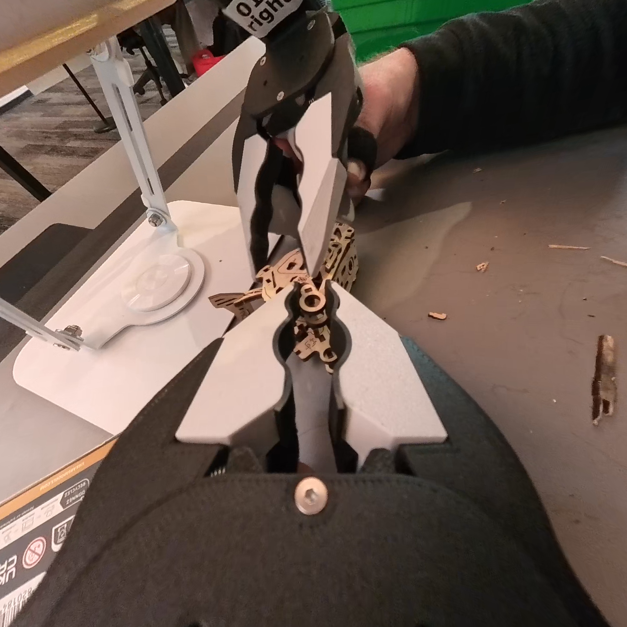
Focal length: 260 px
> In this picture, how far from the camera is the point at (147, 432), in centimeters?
6.4 cm
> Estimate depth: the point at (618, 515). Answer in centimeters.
12.2 cm
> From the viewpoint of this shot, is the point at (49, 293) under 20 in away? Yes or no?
yes
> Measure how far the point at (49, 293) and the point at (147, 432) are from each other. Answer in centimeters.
30.3 cm
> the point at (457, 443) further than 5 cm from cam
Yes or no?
yes
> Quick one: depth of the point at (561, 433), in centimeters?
14.1 cm
